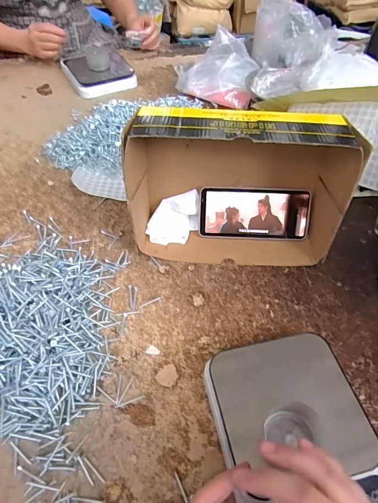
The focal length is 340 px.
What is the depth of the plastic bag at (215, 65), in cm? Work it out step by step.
Opposite edges: (176, 71), (251, 97)
Real size ≈ 18.5 cm
Apparent size = sqrt((251 - 176)^2 + (97 - 71)^2) = 79 px
Distance from the camera = focal length * real size / apparent size = 340 * 18.5 / 79 = 79.6 cm
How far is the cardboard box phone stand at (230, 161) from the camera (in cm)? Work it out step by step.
Opposite edges: (121, 146), (370, 157)
Real size ≈ 34.3 cm
Apparent size = sqrt((370 - 121)^2 + (157 - 146)^2) = 249 px
Distance from the camera = focal length * real size / apparent size = 340 * 34.3 / 249 = 46.8 cm
